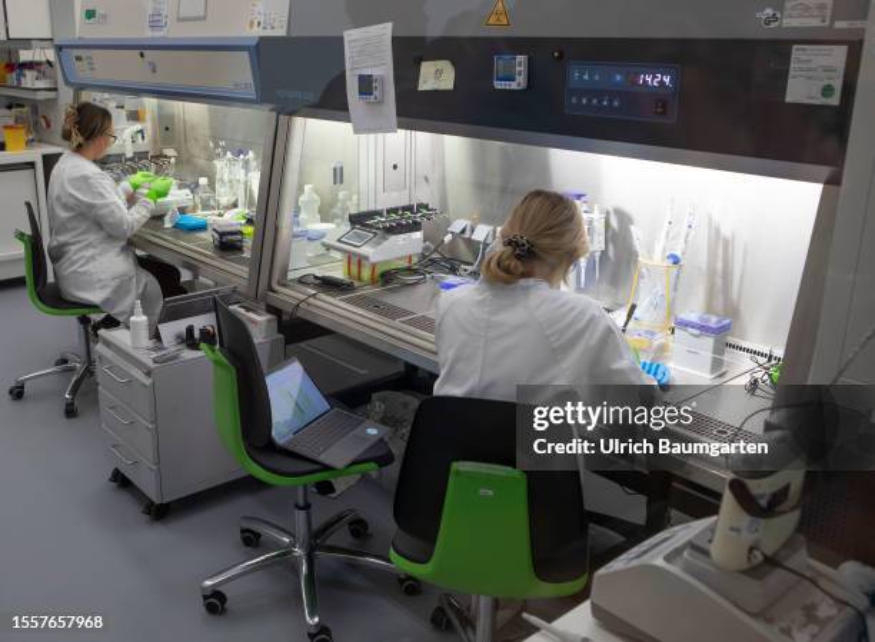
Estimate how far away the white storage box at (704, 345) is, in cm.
223.0
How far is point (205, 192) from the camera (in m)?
4.086
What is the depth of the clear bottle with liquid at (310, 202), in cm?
317.1
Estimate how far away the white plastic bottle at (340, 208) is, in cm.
316.0
